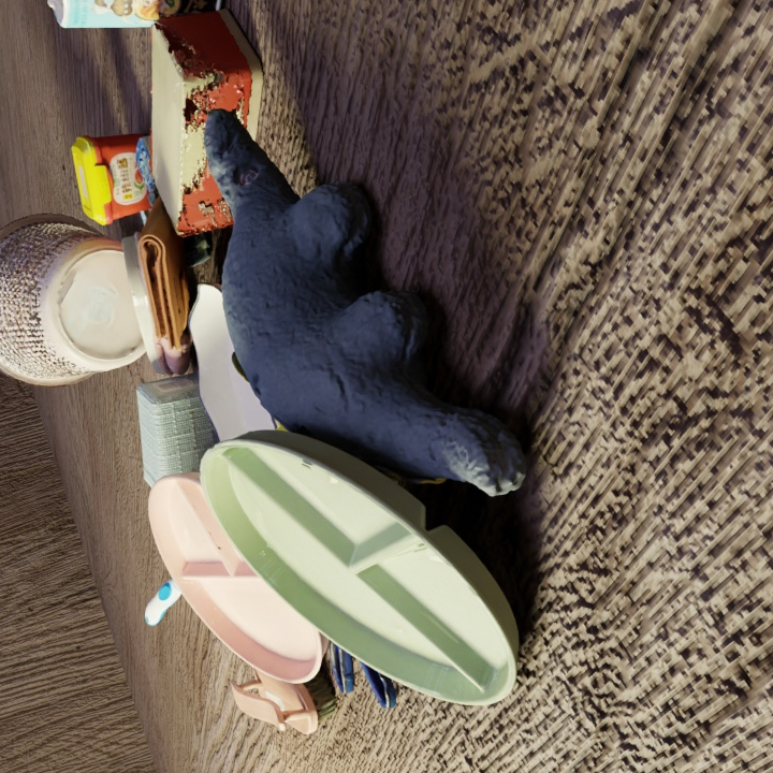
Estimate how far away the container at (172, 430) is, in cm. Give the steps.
Edges: (166, 377), (183, 474)
Actual size ≈ 10.6 cm
Size in the image = √((183 − 166)² + (474 − 377)²) = 98 px
Focal length ≈ 990 px
Depth = focal length × actual size ÷ size in the image = 990 × 10.6 ÷ 98 = 107.1 cm
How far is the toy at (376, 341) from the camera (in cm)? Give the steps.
Edges: (212, 109), (439, 478)
Actual size ≈ 27.0 cm
Size in the image = √((439 − 212)² + (478 − 109)²) = 433 px
Depth = focal length × actual size ÷ size in the image = 990 × 27.0 ÷ 433 = 61.7 cm
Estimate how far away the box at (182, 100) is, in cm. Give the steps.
Edges: (206, 11), (206, 231)
Actual size ≈ 17.5 cm
Size in the image = 231 − 11 = 220 px
Depth = focal length × actual size ÷ size in the image = 990 × 17.5 ÷ 220 = 78.8 cm
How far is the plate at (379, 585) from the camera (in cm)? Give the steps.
Edges: (225, 441), (511, 691)
Actual size ≈ 23.5 cm
Size in the image = √((511 − 225)² + (691 − 441)²) = 380 px
Depth = focal length × actual size ÷ size in the image = 990 × 23.5 ÷ 380 = 61.2 cm
